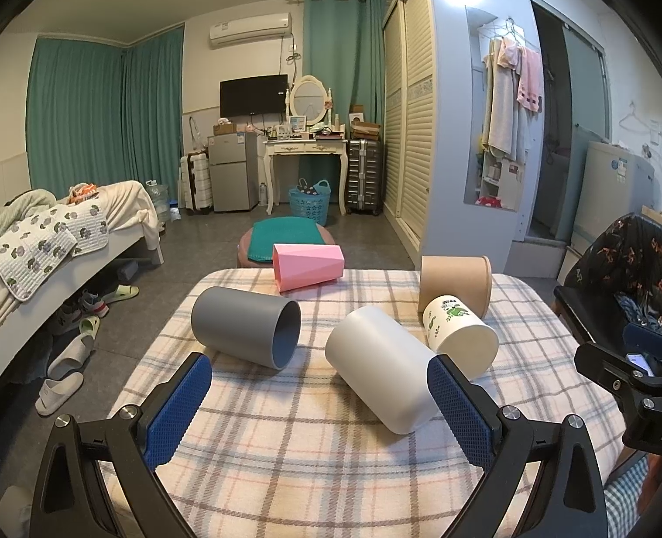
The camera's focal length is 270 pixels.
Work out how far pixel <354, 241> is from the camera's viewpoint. About 1.92 m.
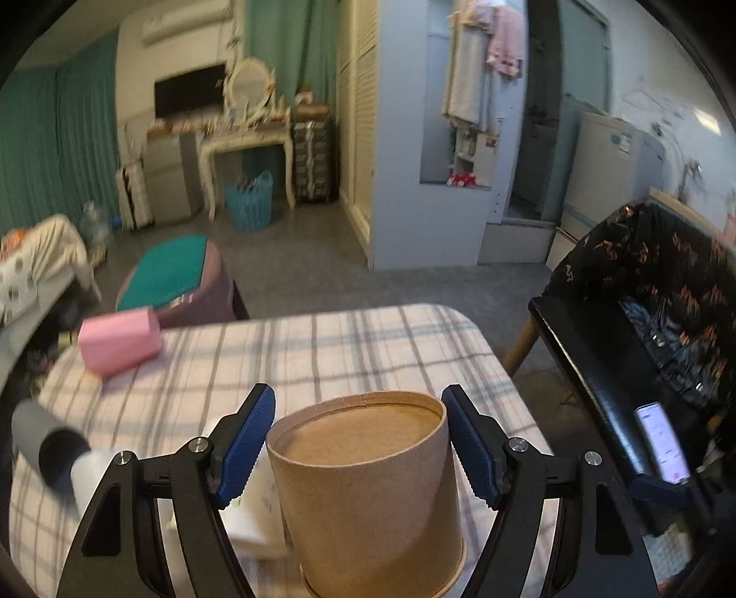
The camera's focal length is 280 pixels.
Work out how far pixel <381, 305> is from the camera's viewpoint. About 1.21 m.
